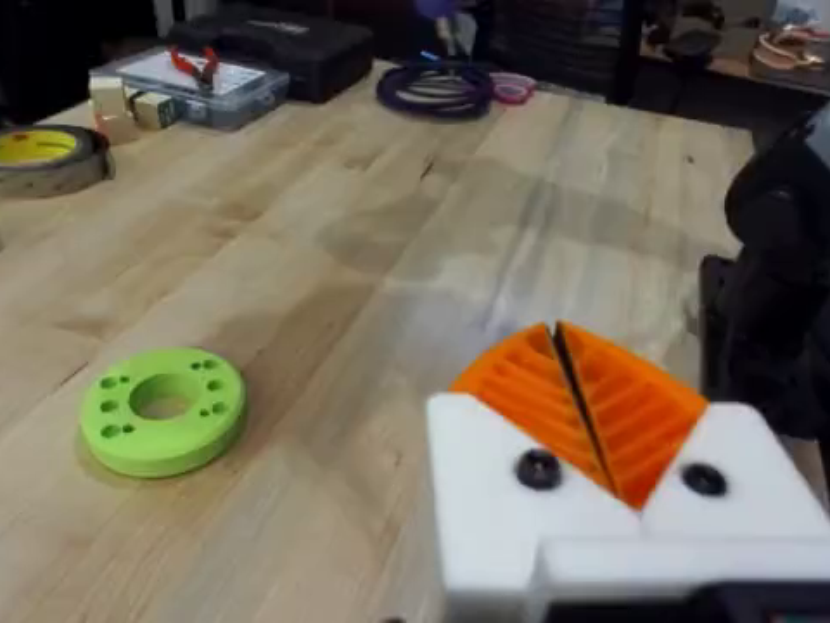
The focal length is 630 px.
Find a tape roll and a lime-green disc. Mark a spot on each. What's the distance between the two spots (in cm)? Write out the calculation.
Tape roll: at (31, 161), depth ≈ 58.1 cm
Lime-green disc: at (161, 414), depth ≈ 36.8 cm
Difference in the image plane ≈ 28.4 cm
Depth difference = 58.1 − 36.8 = 21.3 cm
Straight-line distance = √(difference in the image plane² + depth difference²) = √(28.4² + 21.3²) = 35.5 cm
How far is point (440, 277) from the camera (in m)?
0.511
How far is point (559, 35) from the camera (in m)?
1.409
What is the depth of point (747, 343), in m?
0.431
